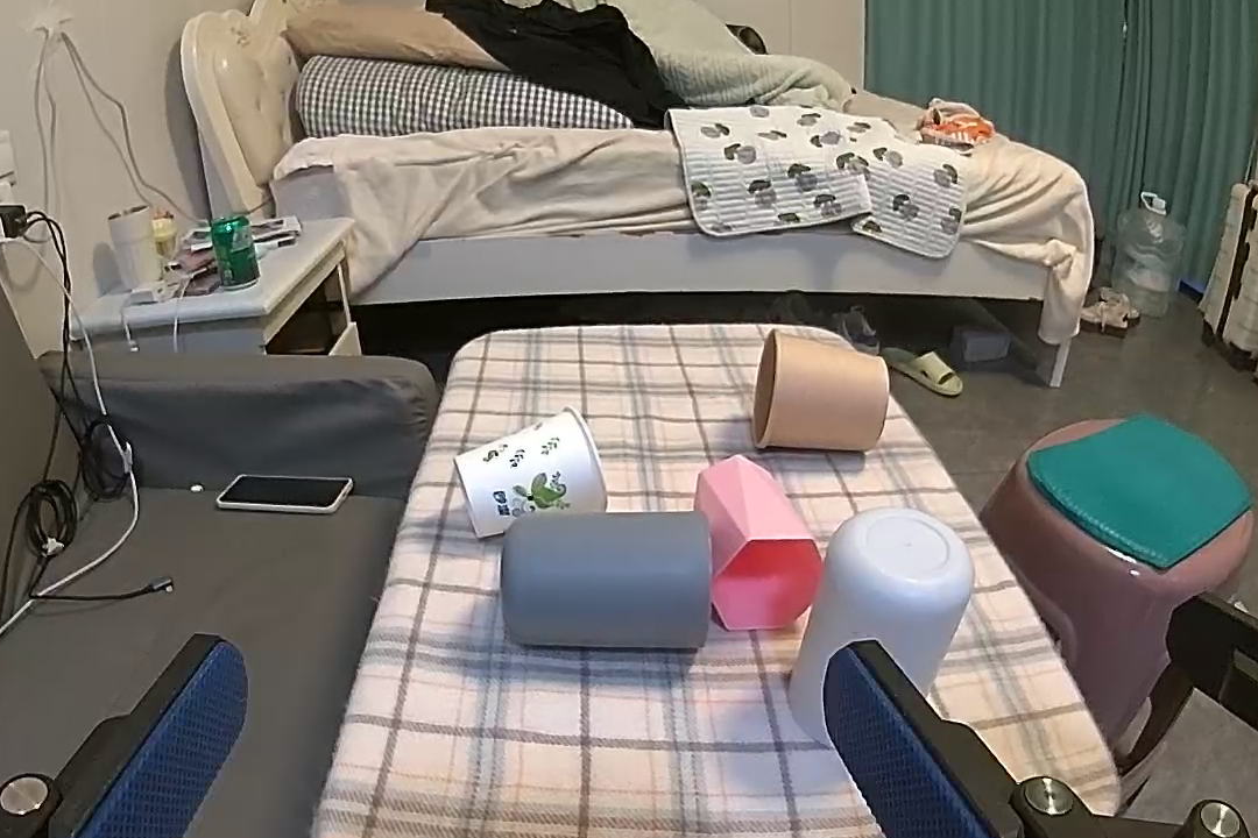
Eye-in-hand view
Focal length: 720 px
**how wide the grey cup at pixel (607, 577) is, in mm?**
67 millimetres

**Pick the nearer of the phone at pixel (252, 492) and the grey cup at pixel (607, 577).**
the grey cup

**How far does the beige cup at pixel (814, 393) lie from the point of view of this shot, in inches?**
18.7 inches

